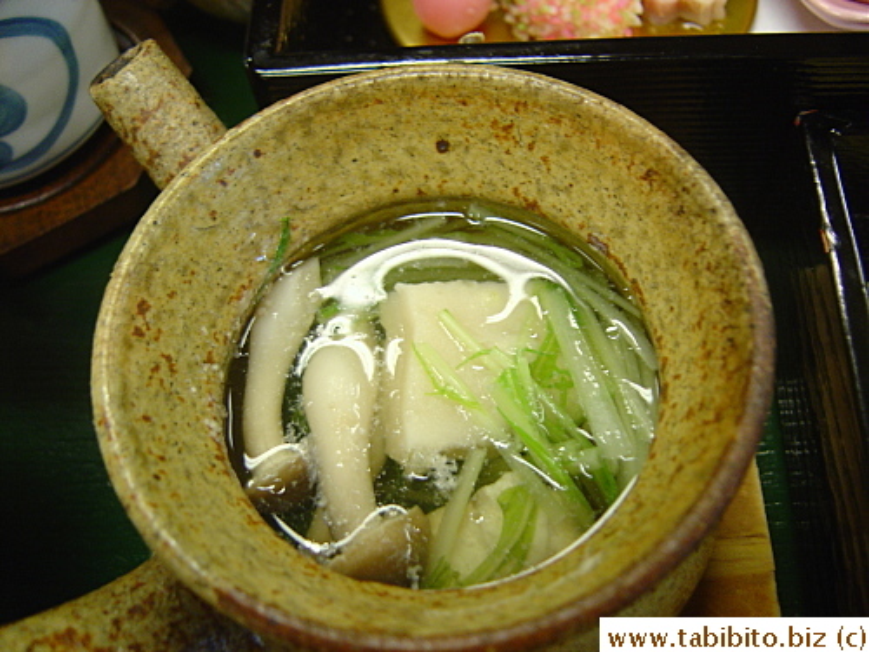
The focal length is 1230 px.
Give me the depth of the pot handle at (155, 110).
About 21.3 cm.
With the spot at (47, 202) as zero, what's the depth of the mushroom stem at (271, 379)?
Estimated -7.1 cm.
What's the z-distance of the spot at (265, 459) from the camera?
That's 21.8 cm.
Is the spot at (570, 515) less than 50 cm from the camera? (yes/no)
yes
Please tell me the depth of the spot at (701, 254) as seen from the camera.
Estimated at 19.5 cm.
